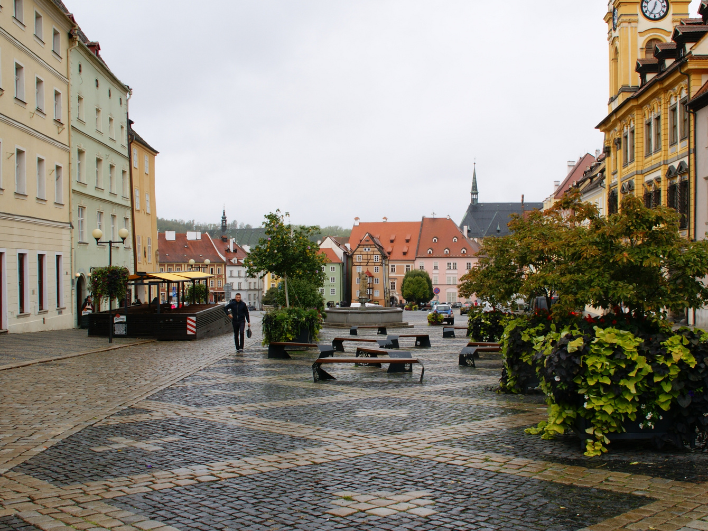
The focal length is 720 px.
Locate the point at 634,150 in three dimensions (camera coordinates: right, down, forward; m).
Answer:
(16.24, -6.67, 41.02)

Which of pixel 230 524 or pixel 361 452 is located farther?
pixel 361 452

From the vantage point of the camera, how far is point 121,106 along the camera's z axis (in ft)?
141

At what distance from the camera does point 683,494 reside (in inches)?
223

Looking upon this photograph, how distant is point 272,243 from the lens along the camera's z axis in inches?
1061

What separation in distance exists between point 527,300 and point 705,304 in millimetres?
6712

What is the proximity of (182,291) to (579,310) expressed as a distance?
29.0 metres

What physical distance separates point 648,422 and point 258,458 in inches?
152

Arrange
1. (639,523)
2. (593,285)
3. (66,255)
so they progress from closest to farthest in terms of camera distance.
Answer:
(639,523)
(593,285)
(66,255)

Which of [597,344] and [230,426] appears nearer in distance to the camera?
[597,344]

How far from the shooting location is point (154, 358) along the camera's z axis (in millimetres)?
18160

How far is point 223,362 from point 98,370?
3.01m

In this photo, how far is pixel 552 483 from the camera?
6.03 metres

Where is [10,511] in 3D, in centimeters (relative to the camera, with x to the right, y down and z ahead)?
(-255, 183, 542)

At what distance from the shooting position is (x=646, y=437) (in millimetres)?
6970

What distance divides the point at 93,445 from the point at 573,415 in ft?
16.4

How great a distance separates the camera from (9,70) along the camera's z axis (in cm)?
2677

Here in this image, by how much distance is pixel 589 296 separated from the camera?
8.12m

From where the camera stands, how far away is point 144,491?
19.6 feet

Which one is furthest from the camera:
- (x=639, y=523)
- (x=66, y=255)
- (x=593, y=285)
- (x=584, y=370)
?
(x=66, y=255)

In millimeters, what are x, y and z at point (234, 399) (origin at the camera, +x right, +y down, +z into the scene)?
(-1814, 2042, 11004)

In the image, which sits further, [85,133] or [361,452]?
[85,133]

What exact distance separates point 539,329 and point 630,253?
216cm
